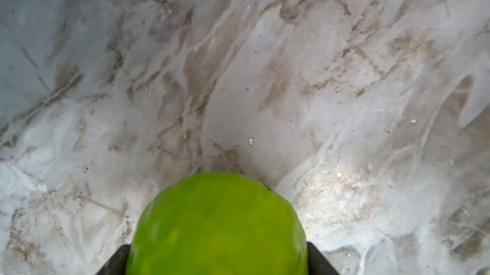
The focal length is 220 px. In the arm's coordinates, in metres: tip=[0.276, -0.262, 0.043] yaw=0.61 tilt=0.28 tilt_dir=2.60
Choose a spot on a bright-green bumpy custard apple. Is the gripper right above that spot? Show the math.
Bright-green bumpy custard apple: at (219, 254)
Where the gripper would land: (226, 212)
Error right in the image ≈ 0.003 m
Error up in the image ≈ 0.024 m (measured in the arm's xy plane; from this camera angle, the point appears below the landing spot)
Image right, in the arm's axes = (cos(yaw), sin(yaw)) = (cos(0.61), sin(0.61)) = (0.820, 0.573)
Image up, in the arm's axes = (-sin(yaw), cos(yaw)) = (-0.573, 0.820)
Move = error right × image right + error up × image up = 0.003 × (0.820, 0.573) + 0.024 × (-0.573, 0.820) = (-0.011, 0.021) m
Target = tip + move = (0.276, -0.262) + (-0.011, 0.021) = (0.265, -0.241) m
Length of the move = √((-0.011)² + 0.021²) = 0.024 m
Lined up (within 0.02 m)? 0.024 ≥ 0.02, so no
